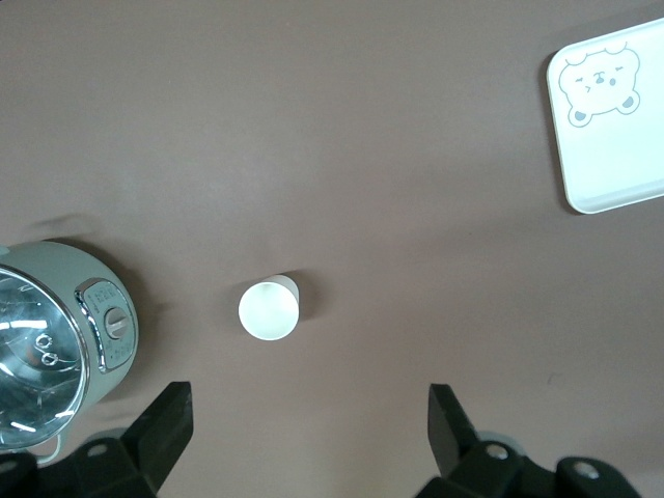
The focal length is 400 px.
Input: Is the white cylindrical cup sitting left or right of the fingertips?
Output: Left.
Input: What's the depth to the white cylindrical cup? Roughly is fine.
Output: 510 mm.
